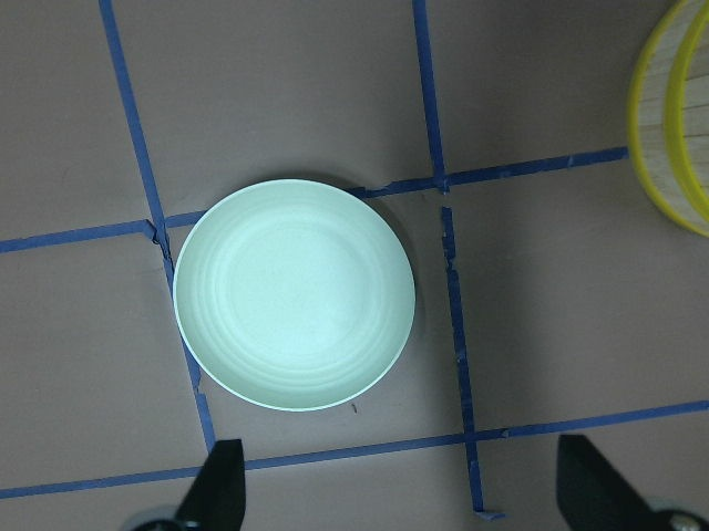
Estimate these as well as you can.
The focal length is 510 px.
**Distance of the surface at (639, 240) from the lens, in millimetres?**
439 millimetres.

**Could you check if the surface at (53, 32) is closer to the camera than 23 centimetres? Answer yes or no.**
No.

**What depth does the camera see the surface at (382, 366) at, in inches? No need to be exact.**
18 inches.

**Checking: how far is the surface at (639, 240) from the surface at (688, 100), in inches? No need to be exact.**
5 inches.

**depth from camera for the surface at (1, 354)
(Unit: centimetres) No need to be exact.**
47 centimetres.

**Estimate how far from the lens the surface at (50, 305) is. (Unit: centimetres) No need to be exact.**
46 centimetres.

